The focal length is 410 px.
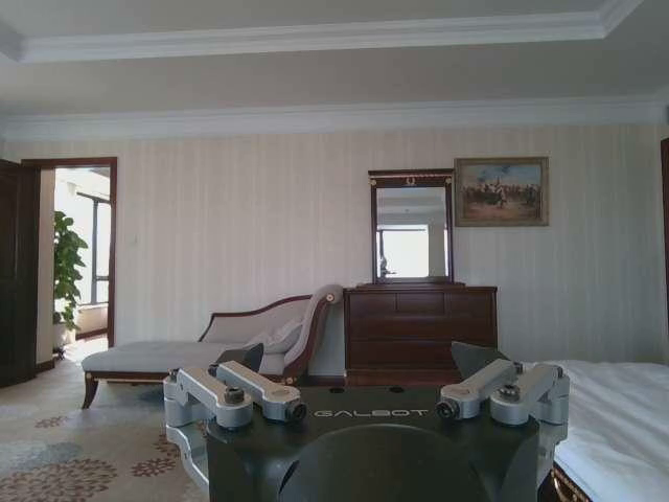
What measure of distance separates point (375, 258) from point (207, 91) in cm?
192.9

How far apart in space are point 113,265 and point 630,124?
4.737 meters

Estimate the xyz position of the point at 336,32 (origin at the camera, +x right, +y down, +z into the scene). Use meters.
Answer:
(0.002, -1.449, 2.654)

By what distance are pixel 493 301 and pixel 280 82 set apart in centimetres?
232.2

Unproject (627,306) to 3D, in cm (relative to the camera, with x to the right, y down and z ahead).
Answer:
(247.8, 42.6, 346.8)

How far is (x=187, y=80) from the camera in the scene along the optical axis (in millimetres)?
3077

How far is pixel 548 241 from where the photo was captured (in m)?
3.542

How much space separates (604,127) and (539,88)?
0.748 m

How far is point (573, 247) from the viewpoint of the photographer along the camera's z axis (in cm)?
352.5

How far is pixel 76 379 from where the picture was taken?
3781mm

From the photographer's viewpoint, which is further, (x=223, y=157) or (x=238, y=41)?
(x=223, y=157)

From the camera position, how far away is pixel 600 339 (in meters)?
3.471

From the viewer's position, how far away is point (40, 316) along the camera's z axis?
3.956 meters

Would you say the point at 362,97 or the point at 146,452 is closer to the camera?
the point at 146,452

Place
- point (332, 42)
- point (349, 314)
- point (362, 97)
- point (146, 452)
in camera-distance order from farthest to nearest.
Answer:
point (362, 97), point (349, 314), point (332, 42), point (146, 452)

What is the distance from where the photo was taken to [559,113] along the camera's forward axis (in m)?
3.567

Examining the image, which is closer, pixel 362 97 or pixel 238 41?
pixel 238 41

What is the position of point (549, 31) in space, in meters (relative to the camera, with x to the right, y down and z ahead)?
(1.385, -1.458, 2.647)

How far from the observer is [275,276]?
365.4cm

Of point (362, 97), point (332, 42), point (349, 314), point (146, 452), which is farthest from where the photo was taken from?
point (362, 97)

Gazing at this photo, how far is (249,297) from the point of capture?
365.6 centimetres

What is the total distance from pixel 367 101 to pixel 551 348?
2.633m

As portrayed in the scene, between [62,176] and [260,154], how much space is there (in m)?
1.954
